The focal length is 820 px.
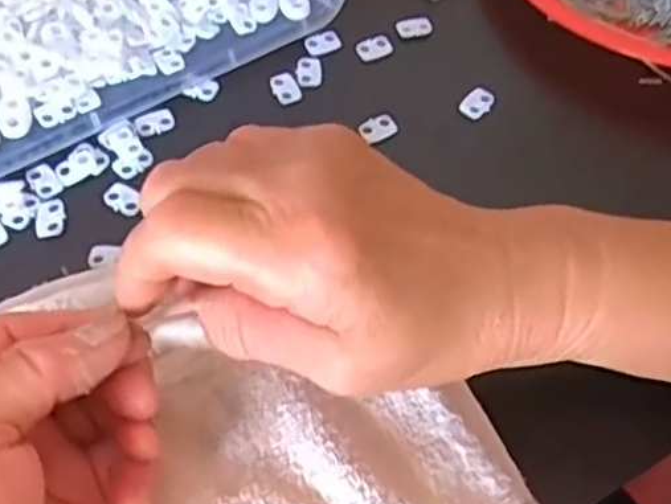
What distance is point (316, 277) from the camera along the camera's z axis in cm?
21.6

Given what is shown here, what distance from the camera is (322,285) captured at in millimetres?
216

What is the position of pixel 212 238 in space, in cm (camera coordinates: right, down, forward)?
(-3.4, -0.4, 22.5)

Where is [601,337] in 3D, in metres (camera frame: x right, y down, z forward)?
(0.083, 0.027, 0.253)

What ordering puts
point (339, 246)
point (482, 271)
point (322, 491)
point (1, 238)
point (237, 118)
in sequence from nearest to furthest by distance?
point (339, 246) → point (482, 271) → point (322, 491) → point (1, 238) → point (237, 118)

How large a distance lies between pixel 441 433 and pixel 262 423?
67mm

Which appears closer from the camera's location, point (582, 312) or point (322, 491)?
point (582, 312)

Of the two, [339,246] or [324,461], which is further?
[324,461]

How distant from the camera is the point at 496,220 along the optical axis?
0.263 meters

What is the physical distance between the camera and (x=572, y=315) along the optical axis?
24.8 centimetres

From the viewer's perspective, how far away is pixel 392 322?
223 millimetres

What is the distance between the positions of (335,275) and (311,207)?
0.065 feet

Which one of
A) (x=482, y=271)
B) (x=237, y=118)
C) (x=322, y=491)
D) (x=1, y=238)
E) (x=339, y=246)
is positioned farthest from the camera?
(x=237, y=118)

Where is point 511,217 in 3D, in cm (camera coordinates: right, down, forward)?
(5.8, -1.1, 26.6)

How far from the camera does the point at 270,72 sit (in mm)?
422

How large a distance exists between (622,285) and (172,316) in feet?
0.460

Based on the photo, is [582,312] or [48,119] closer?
[582,312]

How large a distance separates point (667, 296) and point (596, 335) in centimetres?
2.6

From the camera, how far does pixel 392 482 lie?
0.287m

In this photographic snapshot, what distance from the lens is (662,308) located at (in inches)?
10.05

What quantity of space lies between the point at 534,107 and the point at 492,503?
275 mm

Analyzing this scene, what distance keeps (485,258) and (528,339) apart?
0.028 metres

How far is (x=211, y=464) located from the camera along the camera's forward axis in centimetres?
30.0
